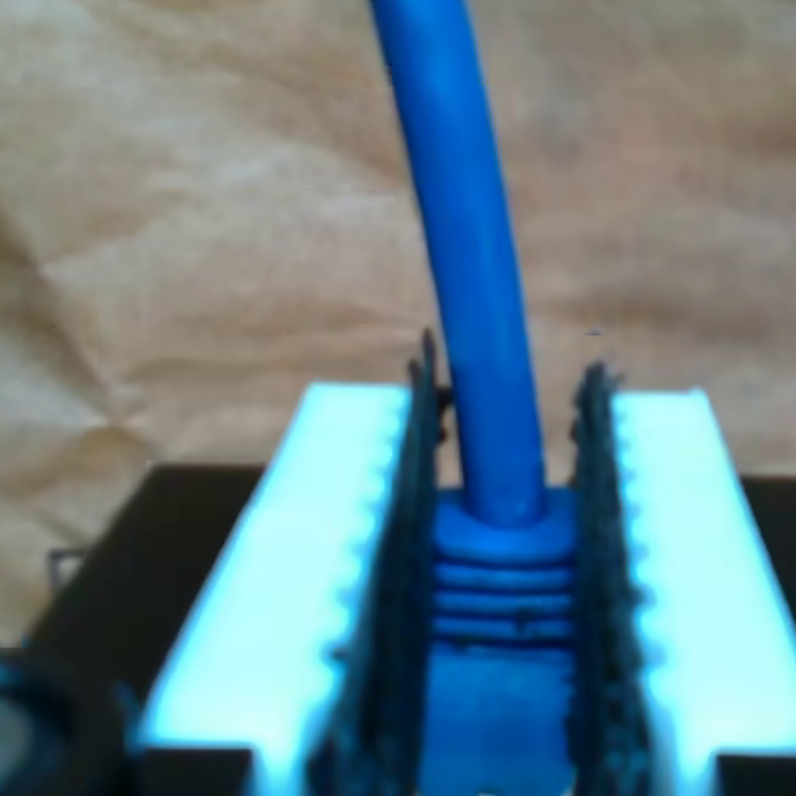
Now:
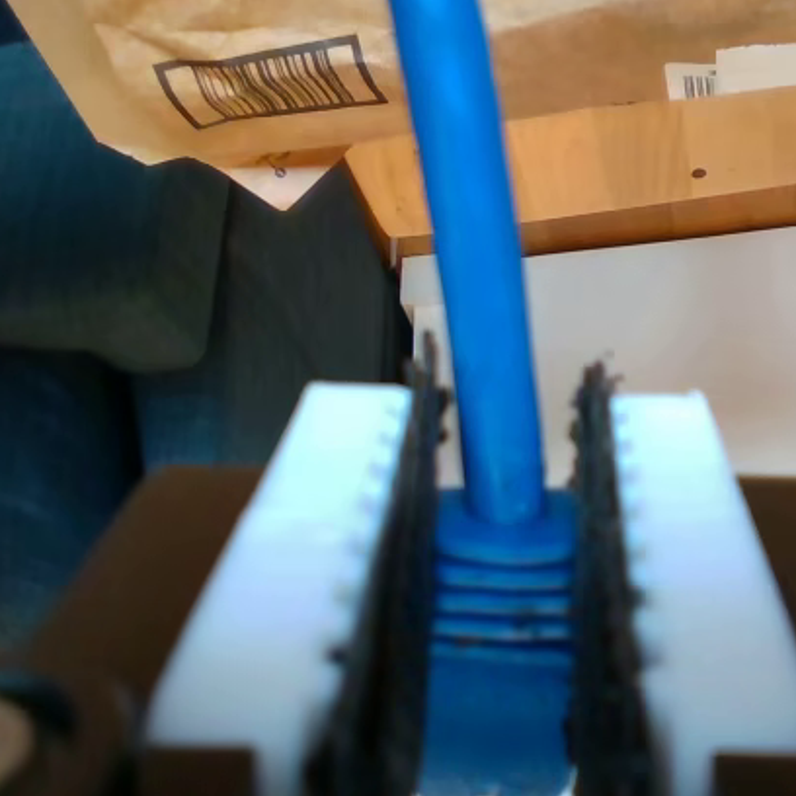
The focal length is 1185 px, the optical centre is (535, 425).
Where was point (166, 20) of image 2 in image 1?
[82, 505]
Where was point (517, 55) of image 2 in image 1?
hidden
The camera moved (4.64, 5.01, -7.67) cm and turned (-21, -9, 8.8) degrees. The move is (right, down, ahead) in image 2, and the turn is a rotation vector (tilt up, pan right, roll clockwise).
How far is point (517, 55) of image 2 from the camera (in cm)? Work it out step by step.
In image 1: hidden, so can't triangulate
Estimated depth ≈ 40.7 cm
